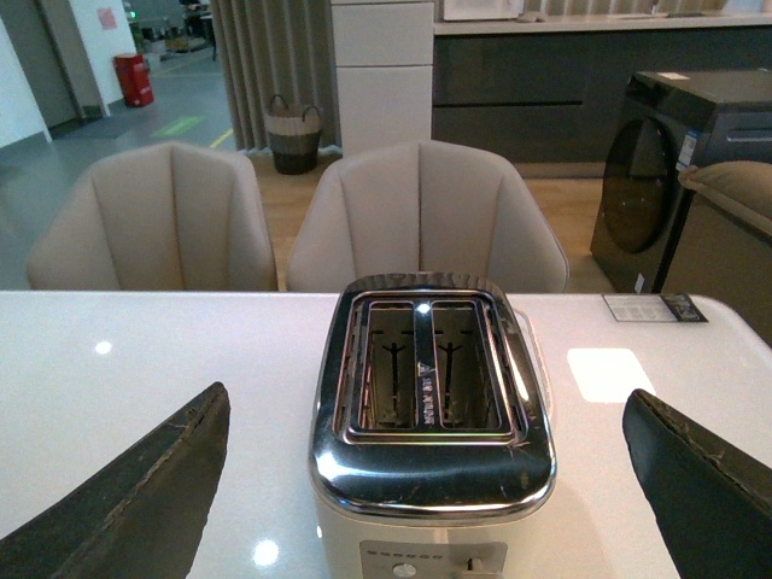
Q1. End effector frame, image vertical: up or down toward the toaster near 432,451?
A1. In image space, the end effector points at the toaster near 432,451 after moving down.

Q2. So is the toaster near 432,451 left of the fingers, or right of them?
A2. Measured against the claw, the toaster near 432,451 lies right.

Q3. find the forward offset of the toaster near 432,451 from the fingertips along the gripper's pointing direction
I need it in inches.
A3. Depth-wise, along the approach, the toaster near 432,451 lies in front of the fingers by 4.9 inches.

